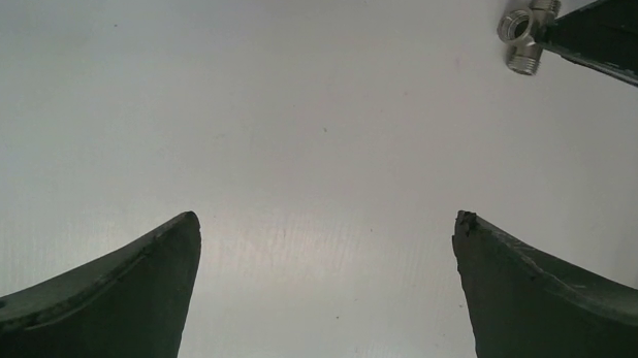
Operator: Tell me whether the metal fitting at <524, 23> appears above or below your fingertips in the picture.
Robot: above
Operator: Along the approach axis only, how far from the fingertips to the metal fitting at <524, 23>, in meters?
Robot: 0.186 metres
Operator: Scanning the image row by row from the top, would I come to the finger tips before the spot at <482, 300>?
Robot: yes
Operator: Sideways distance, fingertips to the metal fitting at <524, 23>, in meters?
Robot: 0.134 metres to the right
